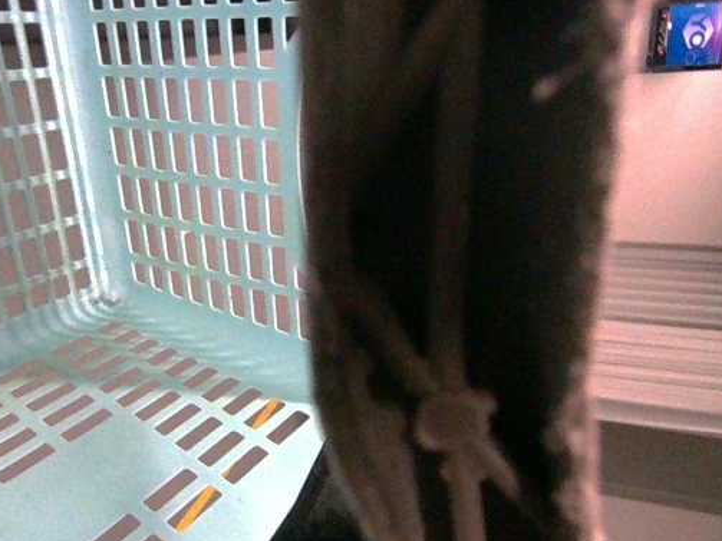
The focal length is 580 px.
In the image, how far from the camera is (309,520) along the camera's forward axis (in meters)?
0.061

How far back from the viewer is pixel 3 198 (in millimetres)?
286

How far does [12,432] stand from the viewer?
26.4 cm

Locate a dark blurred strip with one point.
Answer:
(460, 191)

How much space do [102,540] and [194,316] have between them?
0.141 metres

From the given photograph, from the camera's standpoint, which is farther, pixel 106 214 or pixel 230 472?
pixel 106 214

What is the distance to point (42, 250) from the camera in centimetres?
30.9

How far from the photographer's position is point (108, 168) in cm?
33.7

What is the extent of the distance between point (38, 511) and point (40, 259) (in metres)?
0.140

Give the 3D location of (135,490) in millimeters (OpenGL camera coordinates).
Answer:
(-95, -92, -239)

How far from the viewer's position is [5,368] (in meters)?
0.297

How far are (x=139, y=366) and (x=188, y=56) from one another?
163 millimetres

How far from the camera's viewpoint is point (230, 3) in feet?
0.798

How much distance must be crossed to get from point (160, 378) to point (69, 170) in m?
0.138

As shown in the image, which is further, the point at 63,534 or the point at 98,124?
the point at 98,124

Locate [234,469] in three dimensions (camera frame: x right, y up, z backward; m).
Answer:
(-0.055, -0.086, -0.248)

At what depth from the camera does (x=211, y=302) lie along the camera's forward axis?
334 millimetres
